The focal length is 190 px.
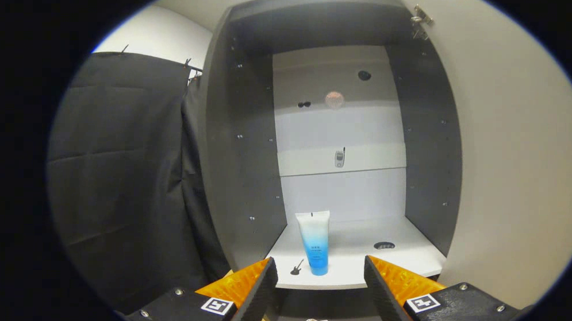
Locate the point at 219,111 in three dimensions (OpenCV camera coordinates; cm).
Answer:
(-10.0, -8.4, 25.9)

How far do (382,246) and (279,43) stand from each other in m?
0.622

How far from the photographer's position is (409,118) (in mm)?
369

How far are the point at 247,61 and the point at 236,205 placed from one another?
1.068ft

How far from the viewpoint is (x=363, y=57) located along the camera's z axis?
0.447m

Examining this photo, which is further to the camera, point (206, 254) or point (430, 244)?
point (206, 254)

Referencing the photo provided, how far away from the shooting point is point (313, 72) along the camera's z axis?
486mm

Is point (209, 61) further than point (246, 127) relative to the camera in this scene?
No

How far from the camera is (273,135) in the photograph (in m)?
0.487

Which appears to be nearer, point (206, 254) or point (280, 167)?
point (280, 167)

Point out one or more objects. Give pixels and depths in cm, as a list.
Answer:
- cabinet (249, 155): 34.5 cm
- small guitar-shaped sticker (296, 269): 27.3 cm

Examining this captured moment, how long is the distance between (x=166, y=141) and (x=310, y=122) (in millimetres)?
771

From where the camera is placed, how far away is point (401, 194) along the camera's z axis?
42.1 centimetres

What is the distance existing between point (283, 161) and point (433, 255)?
1.403 feet

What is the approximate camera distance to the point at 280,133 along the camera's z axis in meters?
0.505

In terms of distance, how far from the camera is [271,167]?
1.457ft

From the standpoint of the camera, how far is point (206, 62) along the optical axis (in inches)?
8.87

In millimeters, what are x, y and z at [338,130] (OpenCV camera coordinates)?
(131, -92, 466)
